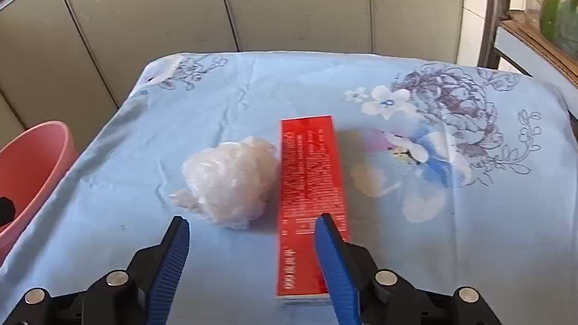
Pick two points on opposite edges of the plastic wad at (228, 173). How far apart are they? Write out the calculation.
Physical size ≈ 5.4 cm
Opposite edges: (209, 219), (244, 138)
Size in the image = sqrt((244 - 209)^2 + (219 - 138)^2) = 88 px
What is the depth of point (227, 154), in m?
0.17
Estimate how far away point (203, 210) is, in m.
0.17
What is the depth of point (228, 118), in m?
0.28
